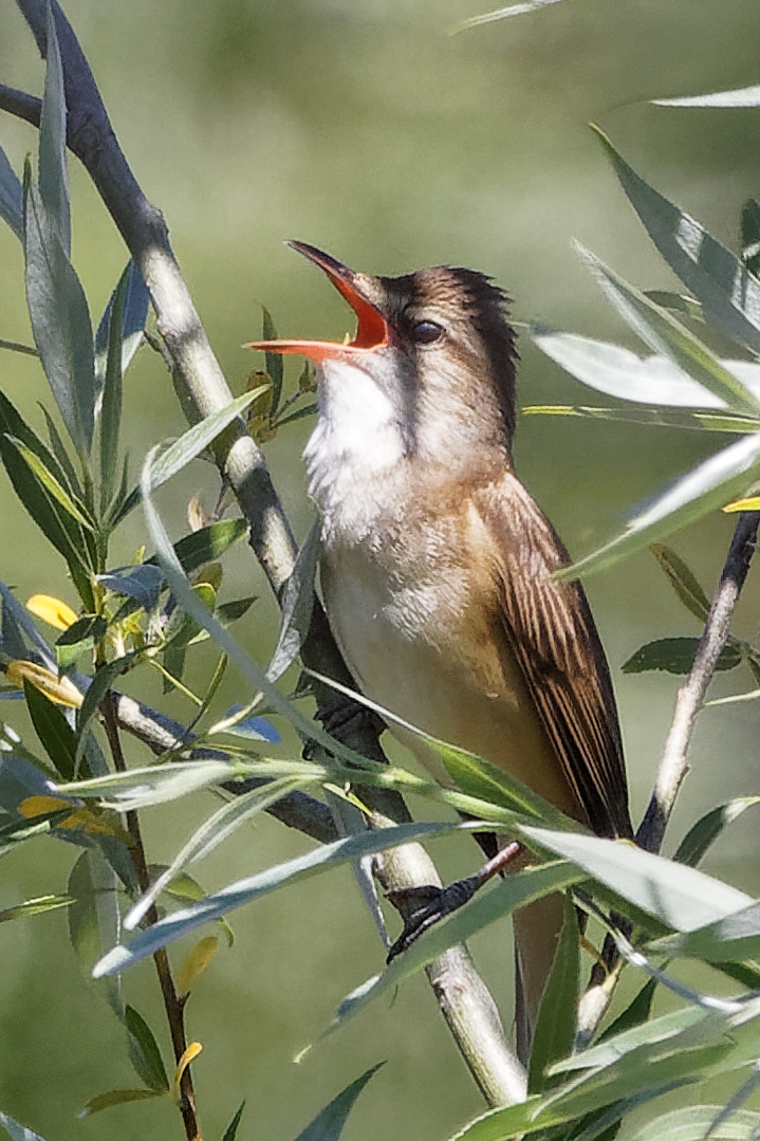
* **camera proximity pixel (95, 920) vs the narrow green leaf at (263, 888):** the narrow green leaf at (263, 888)
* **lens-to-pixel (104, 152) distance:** 64.7 cm
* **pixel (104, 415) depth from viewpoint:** 58.0 cm
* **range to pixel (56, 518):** 57.6 cm
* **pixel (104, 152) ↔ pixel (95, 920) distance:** 21.2 cm
